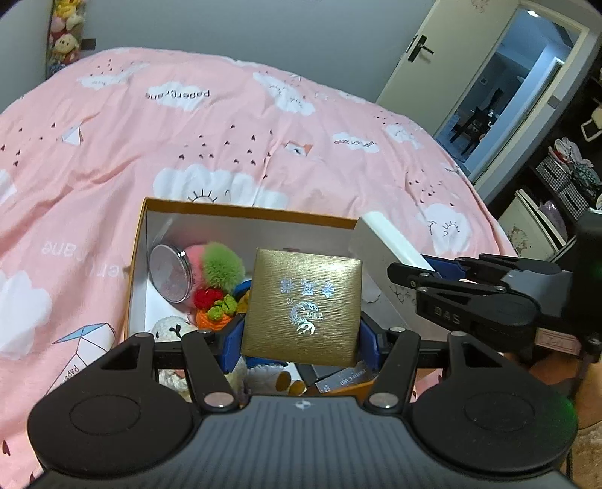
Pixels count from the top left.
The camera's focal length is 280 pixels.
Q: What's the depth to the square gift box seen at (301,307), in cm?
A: 13.4 centimeters
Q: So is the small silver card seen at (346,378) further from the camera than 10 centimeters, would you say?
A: yep
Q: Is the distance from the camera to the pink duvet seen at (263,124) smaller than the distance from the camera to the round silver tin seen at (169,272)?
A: nope
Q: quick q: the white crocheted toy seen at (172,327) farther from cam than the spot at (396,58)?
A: nope
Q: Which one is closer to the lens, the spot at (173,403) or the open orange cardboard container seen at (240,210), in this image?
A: the spot at (173,403)
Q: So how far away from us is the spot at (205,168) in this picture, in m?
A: 0.436 meters
